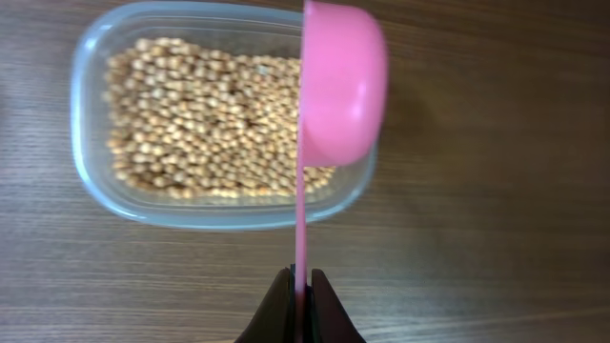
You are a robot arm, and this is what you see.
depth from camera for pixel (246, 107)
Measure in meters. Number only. 0.209
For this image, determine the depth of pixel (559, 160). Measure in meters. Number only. 0.294
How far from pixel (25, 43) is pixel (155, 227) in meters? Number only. 0.155
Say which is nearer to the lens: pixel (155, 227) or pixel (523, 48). pixel (155, 227)
